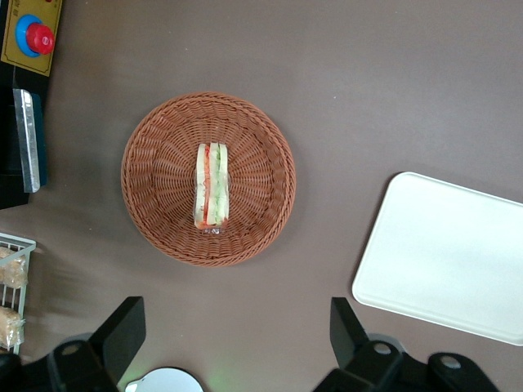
Prompt: Depth of the round brown wicker basket located at (148, 197) from the viewer?
Response: Estimated at 565 mm.

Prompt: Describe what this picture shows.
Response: A wrapped sandwich lies in a round brown wicker basket on a grey surface, with a white tray to the right, part of a device with a red button at the upper left, a white rack holding wrapped items at the left edge, and black gripper fingers at the bottom.

Prompt: Using depth, how far is the sandwich located at (211, 184) from the round brown wicker basket located at (148, 197)?
Response: That's roughly 145 mm.

Prompt: Can I get the width of the round brown wicker basket located at (148, 197)?
Response: It measures about 292 mm.

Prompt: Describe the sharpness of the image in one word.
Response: Clear

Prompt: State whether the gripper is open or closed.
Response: The gripper is open.

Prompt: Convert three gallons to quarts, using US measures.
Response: 12 quarts

